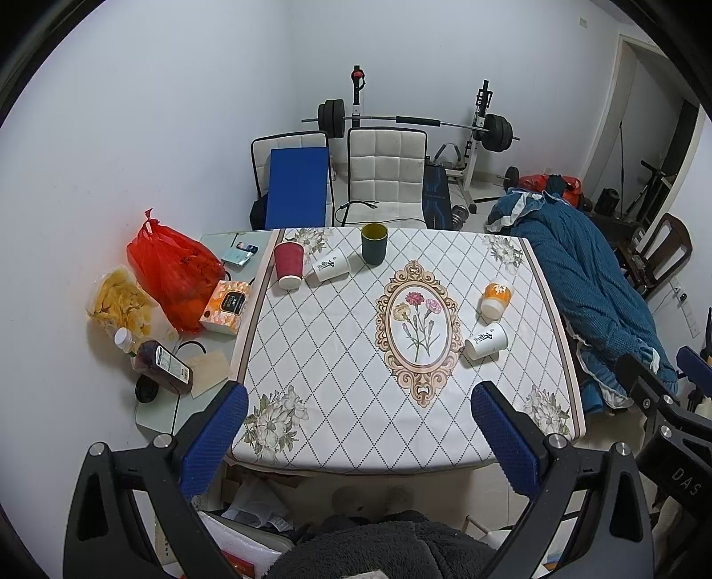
- Which is the more distant of the upright dark green cup seen at <374, 244> and the desk seen at <337, 401>?
= upright dark green cup
- Less than 1 m from the camera: is that where the surface at <376, 238> is? True or false?
= True.
- Quick one: depth of the surface at <580, 311> (m)?
= 1.046
- Find the distance between the surface at <287, 129> and the camera. Measure in m.
= 1.628
- How far back from the lens is the surface at <587, 278> (m)?
= 1.125
- Please tell me the depth of the surface at <204, 250> as seen from the camera. Measure in m.
= 0.657
- Tell me the distance from the viewpoint to the surface at <203, 136>. Measure in m.
= 0.732
- Depth to the surface at <589, 338>, please. Measure in m.
= 0.974
